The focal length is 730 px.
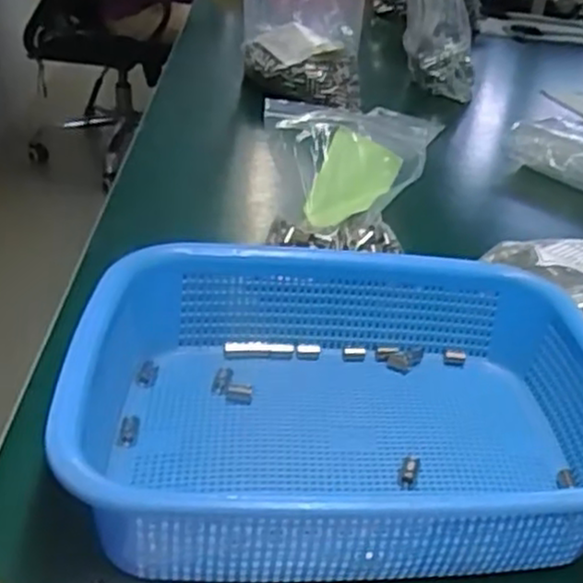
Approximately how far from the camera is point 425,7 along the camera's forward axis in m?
1.046

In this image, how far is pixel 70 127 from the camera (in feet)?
8.817

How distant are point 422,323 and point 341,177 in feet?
0.581

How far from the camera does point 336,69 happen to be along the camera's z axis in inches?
36.93

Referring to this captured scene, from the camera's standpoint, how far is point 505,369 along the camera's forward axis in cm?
49.3

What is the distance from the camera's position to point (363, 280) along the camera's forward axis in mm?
480

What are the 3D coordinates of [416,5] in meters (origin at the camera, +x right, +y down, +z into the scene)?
(0.192, -0.443, 1.077)

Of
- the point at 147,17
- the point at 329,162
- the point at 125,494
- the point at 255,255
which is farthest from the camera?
the point at 147,17

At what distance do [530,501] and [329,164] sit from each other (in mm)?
371

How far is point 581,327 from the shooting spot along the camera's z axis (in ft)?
1.443

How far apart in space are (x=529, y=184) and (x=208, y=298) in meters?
0.547

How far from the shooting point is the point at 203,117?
87.3 cm

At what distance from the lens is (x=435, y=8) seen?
3.362ft

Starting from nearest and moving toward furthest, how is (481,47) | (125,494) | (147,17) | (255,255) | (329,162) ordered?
(125,494) < (255,255) < (329,162) < (481,47) < (147,17)

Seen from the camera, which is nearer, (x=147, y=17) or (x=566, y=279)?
(x=566, y=279)

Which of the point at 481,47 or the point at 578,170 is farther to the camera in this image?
the point at 481,47

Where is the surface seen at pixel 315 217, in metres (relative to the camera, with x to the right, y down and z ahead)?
(0.021, -0.063, 0.611)

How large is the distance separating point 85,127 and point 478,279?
8.206ft

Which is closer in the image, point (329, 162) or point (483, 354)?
point (483, 354)

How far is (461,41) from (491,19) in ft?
1.929

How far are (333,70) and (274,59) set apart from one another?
7.7 centimetres

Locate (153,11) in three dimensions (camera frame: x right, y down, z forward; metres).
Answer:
(-0.423, -0.877, 2.298)

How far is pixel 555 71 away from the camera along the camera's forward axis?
1410 millimetres
